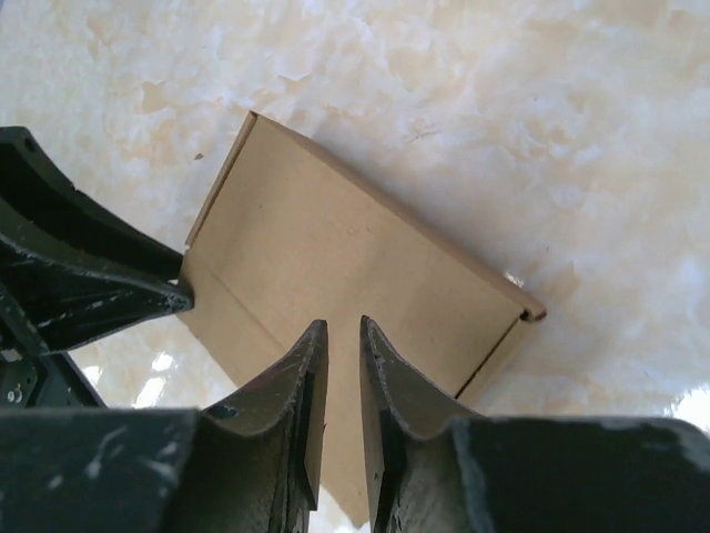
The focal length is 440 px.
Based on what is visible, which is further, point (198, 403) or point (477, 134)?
point (198, 403)

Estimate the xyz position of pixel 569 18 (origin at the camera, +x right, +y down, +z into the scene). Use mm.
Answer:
(110, -129, 220)

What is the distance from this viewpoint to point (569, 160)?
21.5 centimetres

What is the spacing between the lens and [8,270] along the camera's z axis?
0.206 meters

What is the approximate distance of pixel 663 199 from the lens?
196 mm

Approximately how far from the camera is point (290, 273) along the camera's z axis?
22.5cm

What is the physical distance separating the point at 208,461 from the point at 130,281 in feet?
0.766

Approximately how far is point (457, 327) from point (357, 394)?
0.189 feet

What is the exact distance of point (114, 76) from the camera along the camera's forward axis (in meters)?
0.397

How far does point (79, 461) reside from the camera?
1.22 inches

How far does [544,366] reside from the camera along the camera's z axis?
21.4 centimetres

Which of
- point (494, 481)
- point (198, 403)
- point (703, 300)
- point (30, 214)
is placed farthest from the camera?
point (198, 403)

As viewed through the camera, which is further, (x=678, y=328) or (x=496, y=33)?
(x=496, y=33)

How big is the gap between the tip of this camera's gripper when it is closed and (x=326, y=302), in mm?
65

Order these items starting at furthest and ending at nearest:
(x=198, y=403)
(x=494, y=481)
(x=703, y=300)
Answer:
(x=198, y=403), (x=703, y=300), (x=494, y=481)

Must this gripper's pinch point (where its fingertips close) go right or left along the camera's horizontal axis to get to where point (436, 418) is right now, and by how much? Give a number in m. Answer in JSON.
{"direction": "right", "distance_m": 0.017}

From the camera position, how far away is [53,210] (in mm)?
235

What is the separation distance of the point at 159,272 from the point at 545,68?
253mm

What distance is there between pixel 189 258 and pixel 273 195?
7.4 centimetres

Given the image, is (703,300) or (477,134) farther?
(477,134)

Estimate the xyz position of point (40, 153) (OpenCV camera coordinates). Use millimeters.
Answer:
(-169, -62, 231)

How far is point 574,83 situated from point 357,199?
12.5 cm

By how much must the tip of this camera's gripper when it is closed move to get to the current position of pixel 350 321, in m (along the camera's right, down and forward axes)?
(0.001, 0.004, 0.057)

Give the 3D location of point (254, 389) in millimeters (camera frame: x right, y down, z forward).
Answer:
(-20, 24, 88)

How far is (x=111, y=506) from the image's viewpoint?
0.096 feet

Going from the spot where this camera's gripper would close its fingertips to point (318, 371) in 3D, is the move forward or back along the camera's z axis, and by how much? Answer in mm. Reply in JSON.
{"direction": "back", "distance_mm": 43}

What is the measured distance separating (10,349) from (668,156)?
337 millimetres
